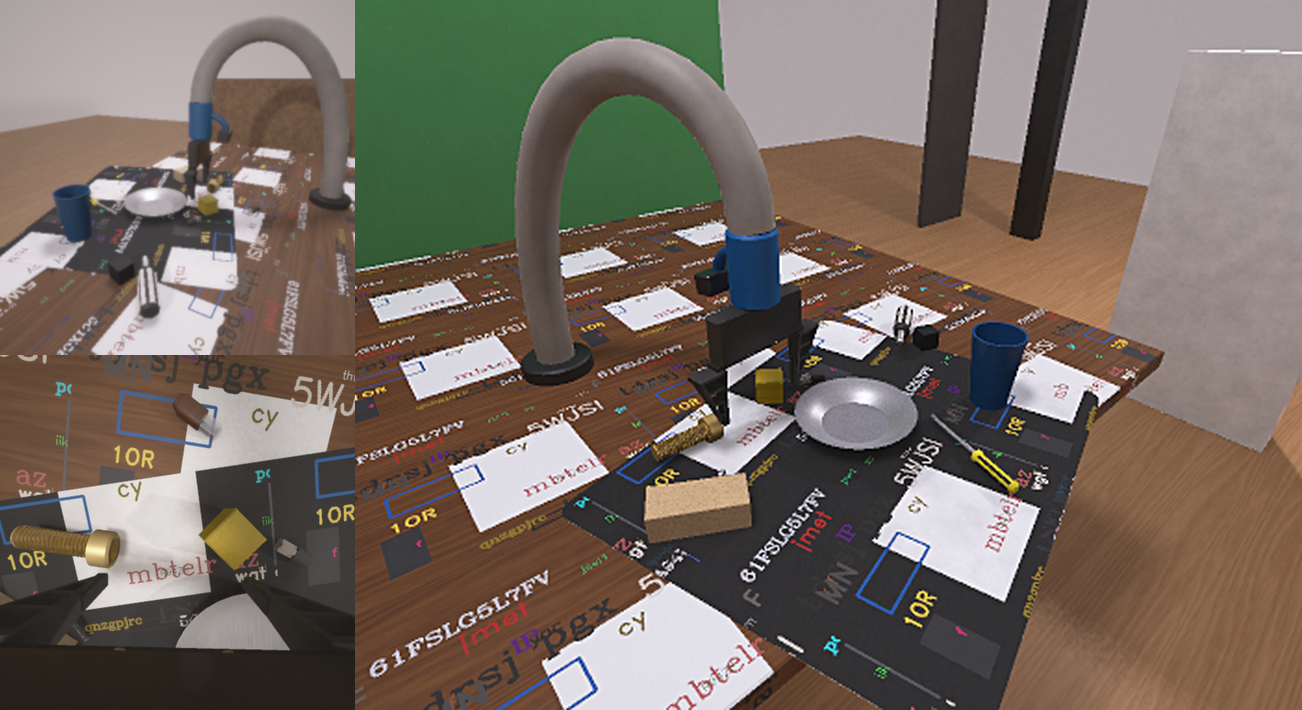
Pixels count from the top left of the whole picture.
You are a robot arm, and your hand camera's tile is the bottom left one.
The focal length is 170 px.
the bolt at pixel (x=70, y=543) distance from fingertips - 9 centimeters
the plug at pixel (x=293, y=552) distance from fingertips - 11 centimeters
